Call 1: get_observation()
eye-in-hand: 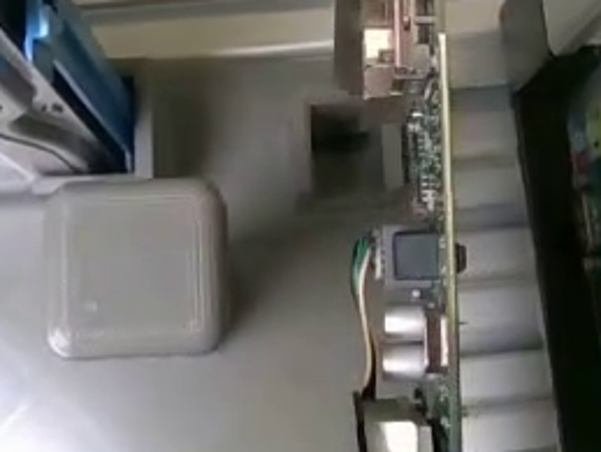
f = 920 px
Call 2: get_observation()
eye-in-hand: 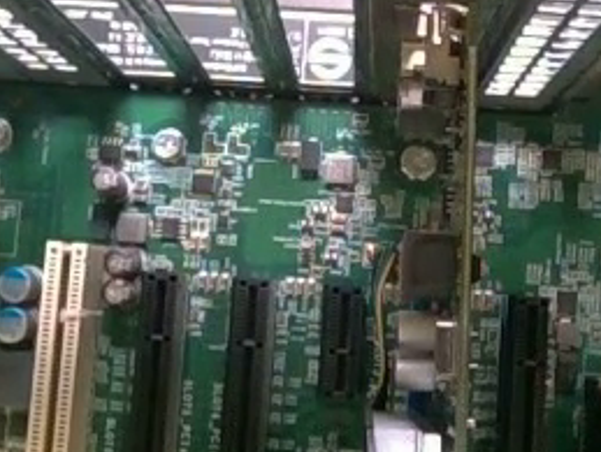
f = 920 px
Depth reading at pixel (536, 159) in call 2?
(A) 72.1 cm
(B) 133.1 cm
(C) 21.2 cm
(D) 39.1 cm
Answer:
C
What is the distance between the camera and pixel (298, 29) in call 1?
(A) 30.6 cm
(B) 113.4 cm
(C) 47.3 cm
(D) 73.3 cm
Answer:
A
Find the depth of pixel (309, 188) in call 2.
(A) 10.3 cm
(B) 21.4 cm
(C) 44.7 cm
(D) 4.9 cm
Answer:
B
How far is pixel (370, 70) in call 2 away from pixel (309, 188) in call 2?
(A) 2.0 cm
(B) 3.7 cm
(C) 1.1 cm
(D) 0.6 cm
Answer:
B
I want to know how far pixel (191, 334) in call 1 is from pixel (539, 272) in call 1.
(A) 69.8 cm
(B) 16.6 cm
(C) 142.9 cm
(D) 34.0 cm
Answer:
B
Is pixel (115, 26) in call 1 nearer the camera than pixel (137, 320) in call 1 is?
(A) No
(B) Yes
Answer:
A
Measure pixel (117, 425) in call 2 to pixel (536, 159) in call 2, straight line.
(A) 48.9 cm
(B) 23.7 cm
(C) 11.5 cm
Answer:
C
